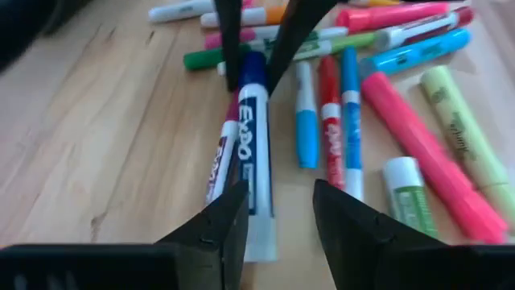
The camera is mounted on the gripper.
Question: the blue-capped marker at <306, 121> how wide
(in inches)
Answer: 0.5 inches.

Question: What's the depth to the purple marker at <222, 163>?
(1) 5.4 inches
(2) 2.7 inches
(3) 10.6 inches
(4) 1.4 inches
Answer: (1)

